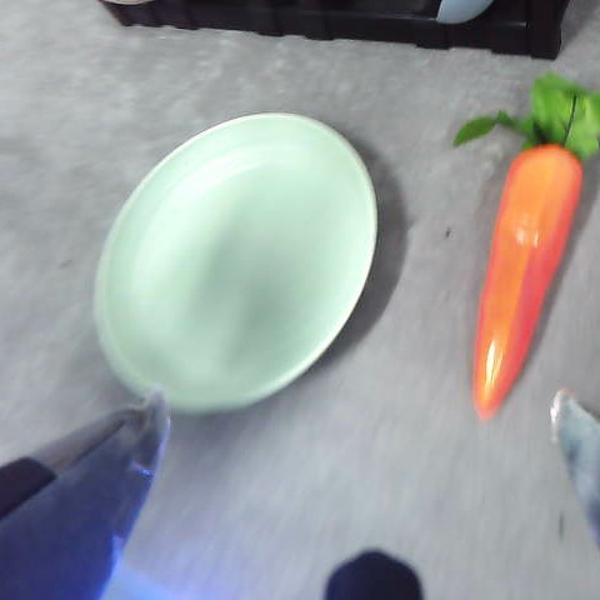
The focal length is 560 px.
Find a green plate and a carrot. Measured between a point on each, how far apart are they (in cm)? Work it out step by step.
Green plate: at (236, 259), depth ≈ 38.1 cm
Carrot: at (561, 130), depth ≈ 30.3 cm
Difference in the image plane ≈ 20.2 cm
Depth difference = 38.1 - 30.3 = 7.8 cm
Distance = √(difference in the image plane² + depth difference²) = √(20.2² + 7.8²) = 21.7 cm
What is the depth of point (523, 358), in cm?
28.9
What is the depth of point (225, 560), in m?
0.314
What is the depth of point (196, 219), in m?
0.405
